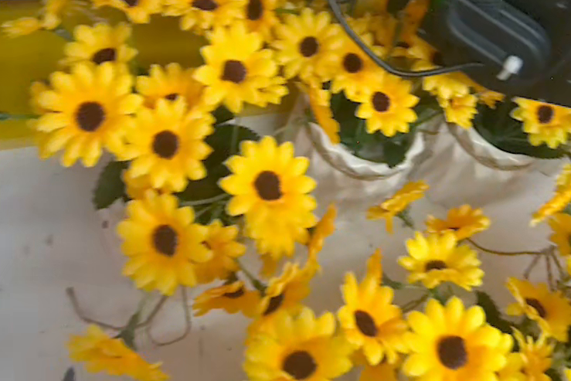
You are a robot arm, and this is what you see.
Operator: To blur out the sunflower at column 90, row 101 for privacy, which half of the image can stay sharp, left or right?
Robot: right
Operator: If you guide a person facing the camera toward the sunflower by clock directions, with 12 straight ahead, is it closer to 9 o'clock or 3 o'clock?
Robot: 3 o'clock
